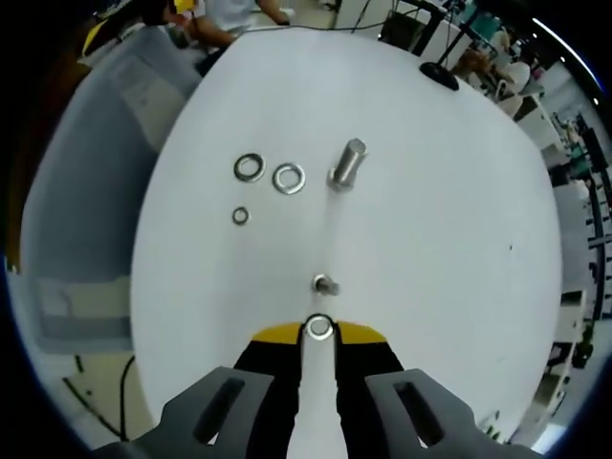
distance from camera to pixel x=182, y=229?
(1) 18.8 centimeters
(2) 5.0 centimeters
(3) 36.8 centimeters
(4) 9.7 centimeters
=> (1)
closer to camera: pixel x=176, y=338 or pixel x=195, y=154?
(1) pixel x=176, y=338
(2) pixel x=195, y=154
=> (1)
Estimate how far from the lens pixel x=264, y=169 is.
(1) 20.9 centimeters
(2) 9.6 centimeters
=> (1)
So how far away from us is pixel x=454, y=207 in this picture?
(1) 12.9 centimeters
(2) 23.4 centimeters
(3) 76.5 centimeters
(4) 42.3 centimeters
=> (2)
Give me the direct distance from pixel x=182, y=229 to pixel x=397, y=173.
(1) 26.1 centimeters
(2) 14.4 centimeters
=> (1)
